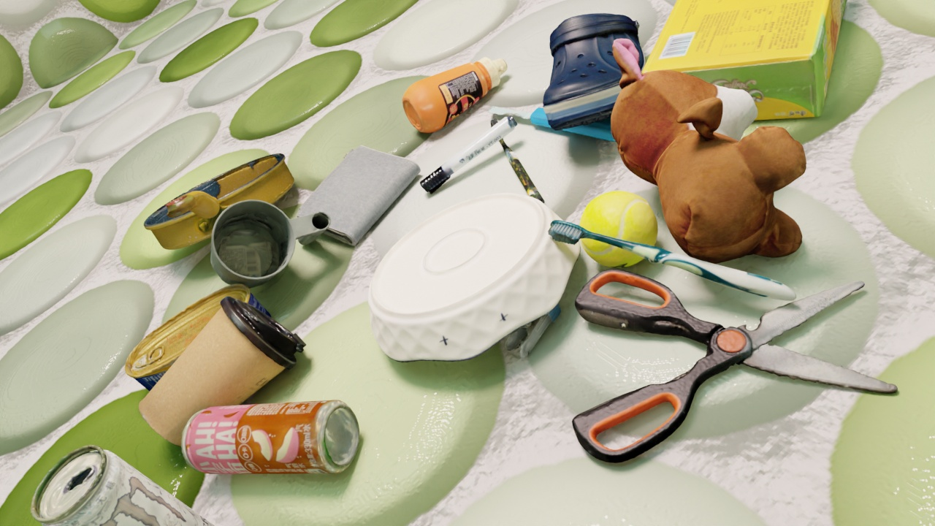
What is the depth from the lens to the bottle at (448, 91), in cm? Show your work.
Opposite edges: (412, 125), (502, 58)
Actual size across the view ≈ 14.7 cm
Size in pixels = √((502 - 412)² + (125 - 58)²) = 112 px
Focal length ≈ 670 px
Distance = focal length × actual size / size in pixels = 670 × 14.7 / 112 = 87.9 cm
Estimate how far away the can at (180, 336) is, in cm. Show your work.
Opposite edges: (126, 374), (253, 295)
Actual size across the view ≈ 15.8 cm
Size in pixels = √((253 - 126)² + (374 - 295)²) = 150 px
Distance = focal length × actual size / size in pixels = 670 × 15.8 / 150 = 70.6 cm
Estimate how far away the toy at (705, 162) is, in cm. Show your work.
Opposite edges: (615, 41), (793, 252)
Actual size across the view ≈ 22.3 cm
Size in pixels = √((793 - 615)² + (252 - 41)²) = 276 px
Distance = focal length × actual size / size in pixels = 670 × 22.3 / 276 = 54.1 cm
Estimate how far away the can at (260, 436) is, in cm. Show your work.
Opposite edges: (181, 441), (360, 436)
Actual size across the view ≈ 15.0 cm
Size in pixels = √((360 - 181)² + (441 - 436)²) = 179 px
Distance = focal length × actual size / size in pixels = 670 × 15.0 / 179 = 56.1 cm
